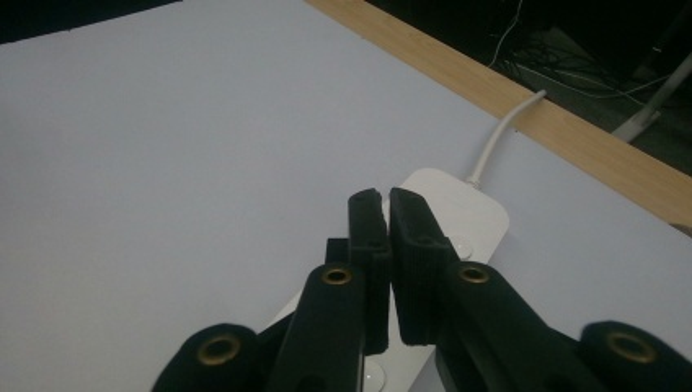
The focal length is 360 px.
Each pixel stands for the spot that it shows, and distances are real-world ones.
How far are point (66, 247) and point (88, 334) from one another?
63 mm

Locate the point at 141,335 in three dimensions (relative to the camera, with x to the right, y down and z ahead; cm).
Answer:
(-10.9, 7.4, 18.7)

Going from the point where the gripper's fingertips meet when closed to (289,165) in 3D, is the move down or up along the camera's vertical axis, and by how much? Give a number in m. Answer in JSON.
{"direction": "up", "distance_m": 0.029}

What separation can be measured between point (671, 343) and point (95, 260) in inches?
13.36

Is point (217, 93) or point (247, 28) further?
point (247, 28)

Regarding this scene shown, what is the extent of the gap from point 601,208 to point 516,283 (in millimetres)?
102

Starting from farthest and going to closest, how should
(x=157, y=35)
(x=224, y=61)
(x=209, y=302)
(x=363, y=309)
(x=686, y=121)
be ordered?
(x=686, y=121) > (x=157, y=35) > (x=224, y=61) > (x=209, y=302) > (x=363, y=309)

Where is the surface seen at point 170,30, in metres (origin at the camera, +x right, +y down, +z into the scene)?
(-0.192, -0.181, 0.386)

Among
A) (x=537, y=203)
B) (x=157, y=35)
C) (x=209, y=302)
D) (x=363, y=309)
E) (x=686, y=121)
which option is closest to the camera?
(x=363, y=309)

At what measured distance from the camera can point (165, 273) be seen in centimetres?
21.0

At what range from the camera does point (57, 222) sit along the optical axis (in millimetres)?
227

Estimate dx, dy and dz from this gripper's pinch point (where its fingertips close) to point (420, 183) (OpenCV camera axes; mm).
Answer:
(38, -14, 110)

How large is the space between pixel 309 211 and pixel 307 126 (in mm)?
88

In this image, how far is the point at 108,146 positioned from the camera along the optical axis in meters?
0.27

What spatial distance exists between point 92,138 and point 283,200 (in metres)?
0.16

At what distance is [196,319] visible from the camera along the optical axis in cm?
19.4

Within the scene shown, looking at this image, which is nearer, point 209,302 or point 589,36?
point 209,302

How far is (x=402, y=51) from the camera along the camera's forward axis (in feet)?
1.32

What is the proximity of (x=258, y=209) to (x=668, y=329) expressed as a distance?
0.851 feet

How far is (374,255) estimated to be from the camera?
73mm

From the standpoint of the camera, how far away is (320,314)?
0.195ft

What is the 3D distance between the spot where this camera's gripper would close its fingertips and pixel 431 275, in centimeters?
4.0

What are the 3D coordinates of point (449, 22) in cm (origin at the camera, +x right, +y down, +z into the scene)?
(49.1, -81.8, 166.5)

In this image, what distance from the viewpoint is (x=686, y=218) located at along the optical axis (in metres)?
0.28

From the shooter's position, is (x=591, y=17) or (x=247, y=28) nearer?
(x=247, y=28)

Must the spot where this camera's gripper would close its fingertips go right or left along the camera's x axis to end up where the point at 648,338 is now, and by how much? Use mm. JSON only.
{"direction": "right", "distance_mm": 38}

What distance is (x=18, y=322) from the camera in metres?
0.19
